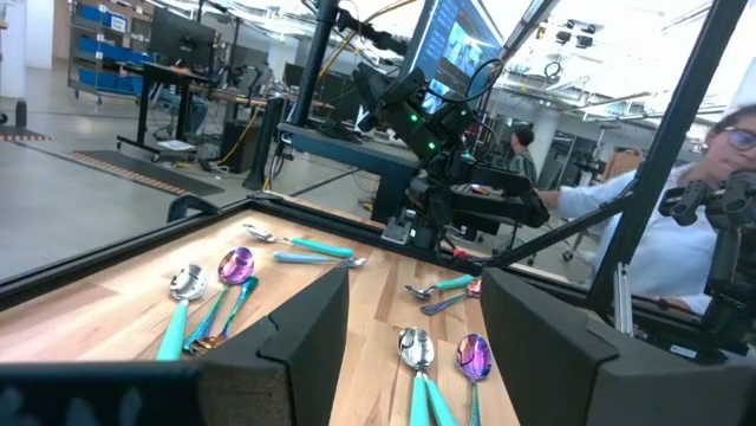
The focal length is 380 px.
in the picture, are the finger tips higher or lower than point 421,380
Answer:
Higher.
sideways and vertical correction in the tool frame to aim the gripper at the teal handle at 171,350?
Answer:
7.8in to the left and 6.8in down.
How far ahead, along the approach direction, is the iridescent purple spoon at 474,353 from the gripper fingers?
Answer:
10.8in.
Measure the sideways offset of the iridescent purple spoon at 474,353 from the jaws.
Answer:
3.9in to the right.
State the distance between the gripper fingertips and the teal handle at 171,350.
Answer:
12.5in.
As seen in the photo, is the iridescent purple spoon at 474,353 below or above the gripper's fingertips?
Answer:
Below.
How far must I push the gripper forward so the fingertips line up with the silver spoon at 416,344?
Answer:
10.5in.
